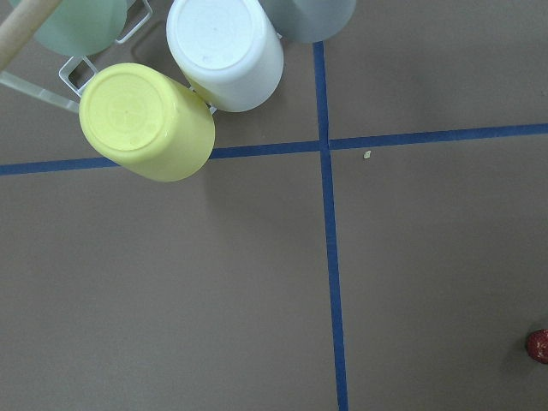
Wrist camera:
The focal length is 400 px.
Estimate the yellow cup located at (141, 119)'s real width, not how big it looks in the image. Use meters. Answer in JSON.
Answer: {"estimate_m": 0.058}
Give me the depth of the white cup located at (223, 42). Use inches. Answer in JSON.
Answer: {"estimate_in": 8.8}
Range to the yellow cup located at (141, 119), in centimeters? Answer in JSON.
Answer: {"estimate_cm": 22.5}
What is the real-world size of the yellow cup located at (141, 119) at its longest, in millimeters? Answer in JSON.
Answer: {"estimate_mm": 96}
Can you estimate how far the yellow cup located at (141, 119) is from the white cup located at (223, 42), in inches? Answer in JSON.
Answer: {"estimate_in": 2.5}
